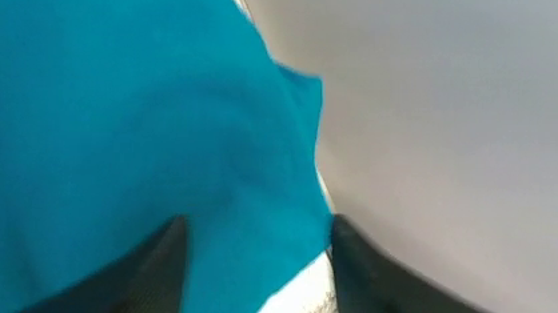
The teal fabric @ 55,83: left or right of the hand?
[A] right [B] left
[B]
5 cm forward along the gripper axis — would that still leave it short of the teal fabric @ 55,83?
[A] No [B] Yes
[A]
